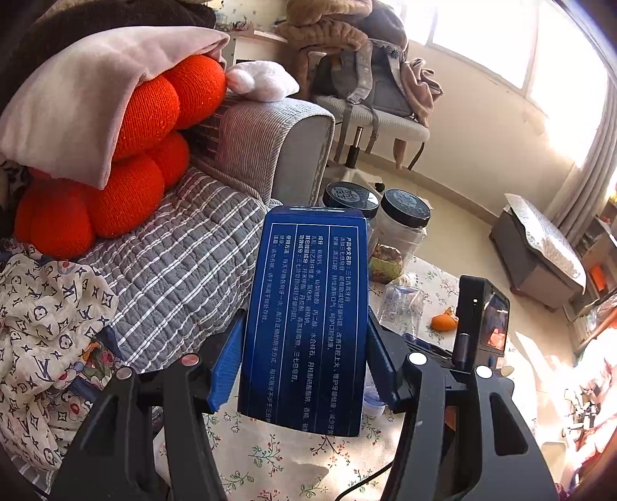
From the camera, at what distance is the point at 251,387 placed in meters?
0.093

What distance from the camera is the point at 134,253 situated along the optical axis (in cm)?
23.4

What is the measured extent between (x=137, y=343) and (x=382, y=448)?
327 millimetres

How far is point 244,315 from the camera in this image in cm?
10.8

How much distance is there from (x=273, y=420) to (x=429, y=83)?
1.202 metres

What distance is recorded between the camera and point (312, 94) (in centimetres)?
83.9

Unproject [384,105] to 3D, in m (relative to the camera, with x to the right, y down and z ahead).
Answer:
(0.317, -0.594, 0.764)

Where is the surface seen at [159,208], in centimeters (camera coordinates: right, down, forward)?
(-21.4, -6.9, 30.1)

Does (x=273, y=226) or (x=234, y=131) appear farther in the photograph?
(x=234, y=131)

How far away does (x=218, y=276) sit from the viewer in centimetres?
28.3

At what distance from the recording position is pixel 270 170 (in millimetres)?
329

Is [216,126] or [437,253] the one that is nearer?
[216,126]

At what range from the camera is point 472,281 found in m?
0.161

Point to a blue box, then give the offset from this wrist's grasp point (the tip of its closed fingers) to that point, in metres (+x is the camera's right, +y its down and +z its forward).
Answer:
(304, 320), offset (0.001, -0.006, -0.027)

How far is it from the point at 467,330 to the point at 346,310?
0.405 feet

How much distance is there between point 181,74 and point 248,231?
0.240 m

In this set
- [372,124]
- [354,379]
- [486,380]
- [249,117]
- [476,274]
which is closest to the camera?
[486,380]

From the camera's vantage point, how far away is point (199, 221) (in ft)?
0.973
